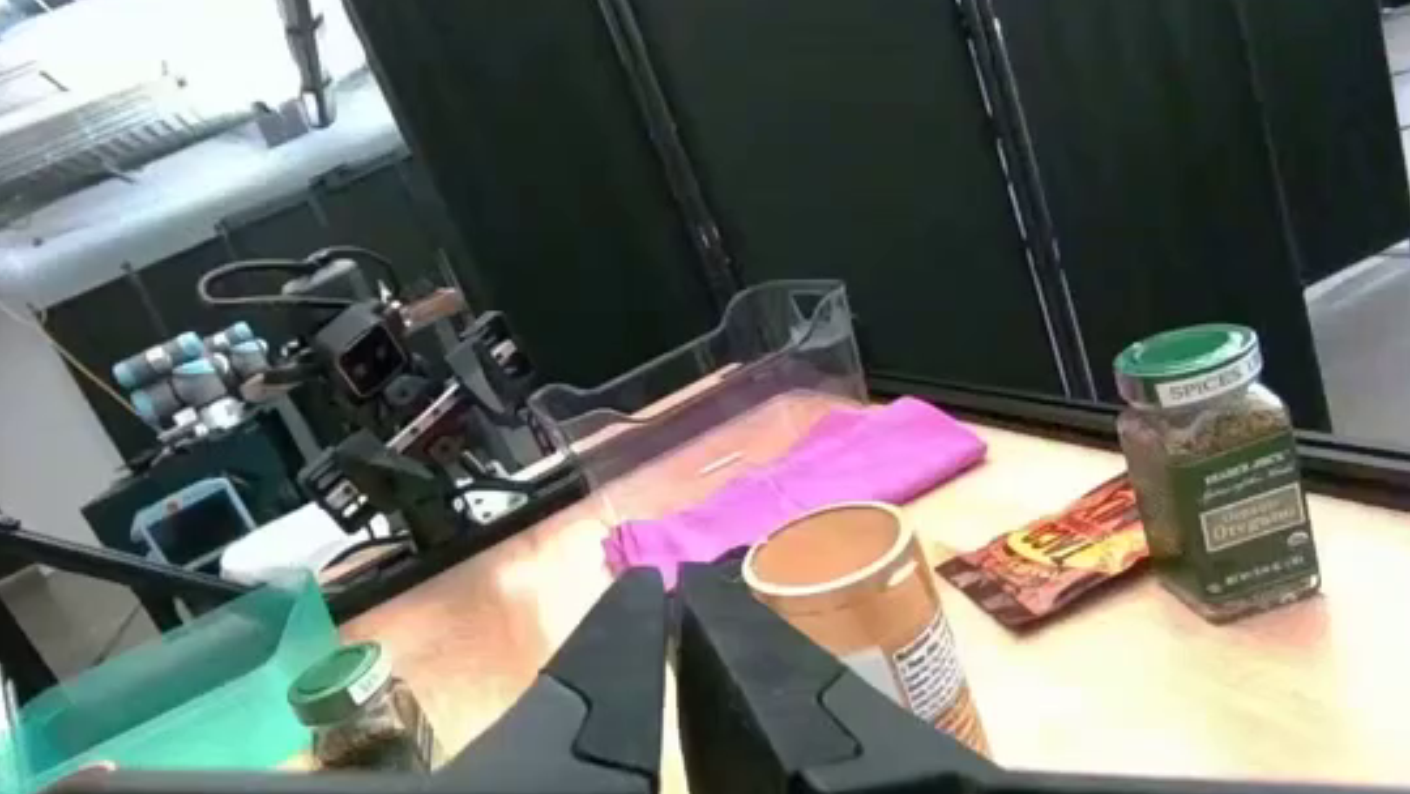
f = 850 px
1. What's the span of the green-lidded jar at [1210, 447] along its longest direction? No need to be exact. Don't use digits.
Eleven centimetres.
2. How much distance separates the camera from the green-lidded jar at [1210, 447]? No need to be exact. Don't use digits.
Thirty-one centimetres.
